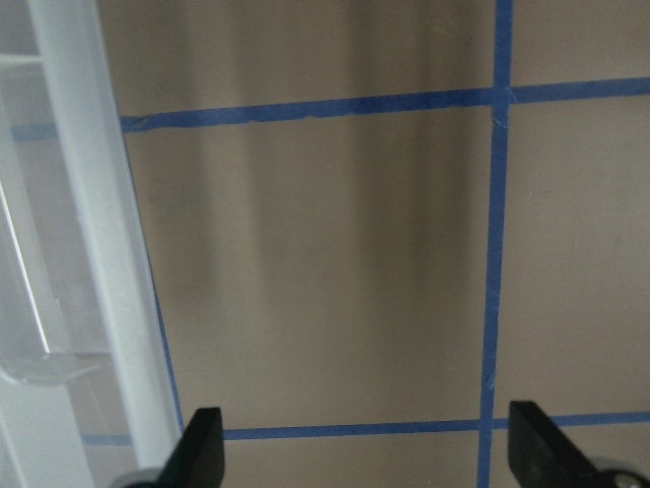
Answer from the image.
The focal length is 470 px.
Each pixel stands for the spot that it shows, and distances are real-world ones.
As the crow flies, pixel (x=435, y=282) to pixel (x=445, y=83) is 13 cm.
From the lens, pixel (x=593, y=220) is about 31 cm away.
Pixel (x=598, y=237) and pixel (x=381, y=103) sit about 17 cm from each other.
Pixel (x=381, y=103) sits 28 cm from the camera.
